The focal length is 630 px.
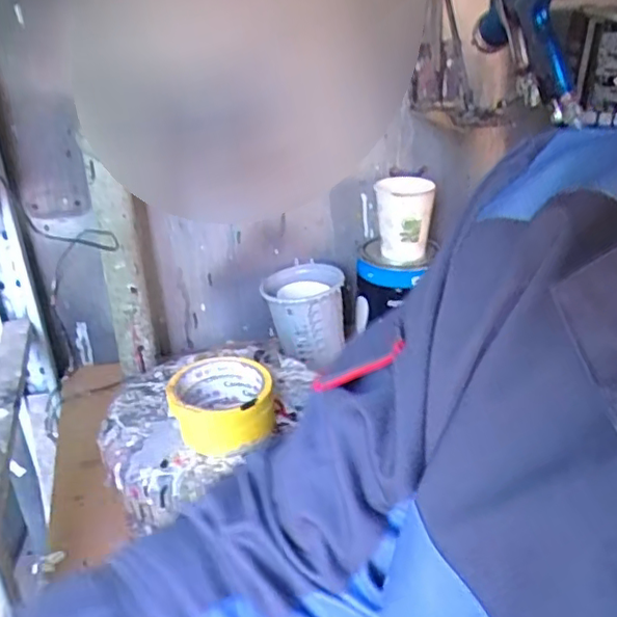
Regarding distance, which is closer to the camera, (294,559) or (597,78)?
(294,559)

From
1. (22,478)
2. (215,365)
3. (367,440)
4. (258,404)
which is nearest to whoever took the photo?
(367,440)

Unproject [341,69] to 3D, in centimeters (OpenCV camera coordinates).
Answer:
(4.0, -29.0, 76.2)

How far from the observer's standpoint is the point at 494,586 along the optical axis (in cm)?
20.0

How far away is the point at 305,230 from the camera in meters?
0.80

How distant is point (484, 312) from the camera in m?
0.24

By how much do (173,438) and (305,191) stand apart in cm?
45.9

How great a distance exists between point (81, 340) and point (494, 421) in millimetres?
680

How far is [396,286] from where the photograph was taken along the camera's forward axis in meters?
0.75

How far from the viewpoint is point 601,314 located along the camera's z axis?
18.3 cm

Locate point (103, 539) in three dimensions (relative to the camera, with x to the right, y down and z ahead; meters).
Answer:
(-0.184, 0.207, 0.562)

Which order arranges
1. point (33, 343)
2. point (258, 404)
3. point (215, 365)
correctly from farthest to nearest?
1. point (33, 343)
2. point (215, 365)
3. point (258, 404)

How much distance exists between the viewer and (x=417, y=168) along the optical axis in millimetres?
793

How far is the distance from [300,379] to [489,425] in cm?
43.6

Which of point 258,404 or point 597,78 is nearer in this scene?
point 258,404

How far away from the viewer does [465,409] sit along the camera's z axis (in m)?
0.23

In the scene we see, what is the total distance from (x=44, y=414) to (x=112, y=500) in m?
0.23

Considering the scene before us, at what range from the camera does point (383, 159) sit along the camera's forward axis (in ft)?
2.56

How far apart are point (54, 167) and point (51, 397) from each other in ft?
0.90

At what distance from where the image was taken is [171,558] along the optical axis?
11.88 inches

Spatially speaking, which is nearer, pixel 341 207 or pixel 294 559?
pixel 294 559

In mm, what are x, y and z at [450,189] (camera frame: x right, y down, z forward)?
(184, -155, 817)

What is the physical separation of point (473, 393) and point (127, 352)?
1.859 feet
